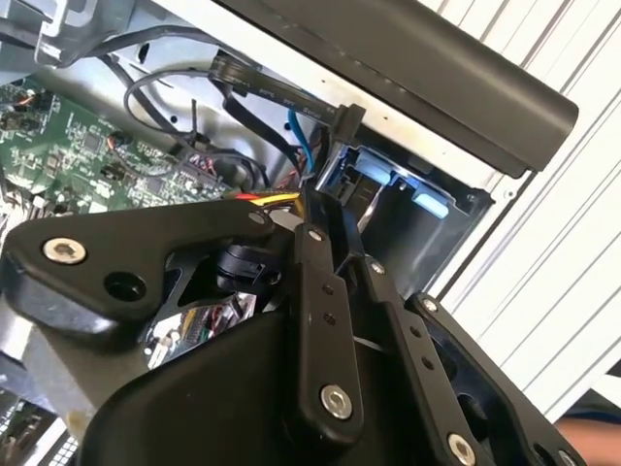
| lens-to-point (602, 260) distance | 351 mm. |
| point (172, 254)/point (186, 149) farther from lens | Point (186, 149). |
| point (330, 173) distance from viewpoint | 181 mm. |
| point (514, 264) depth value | 357 mm. |
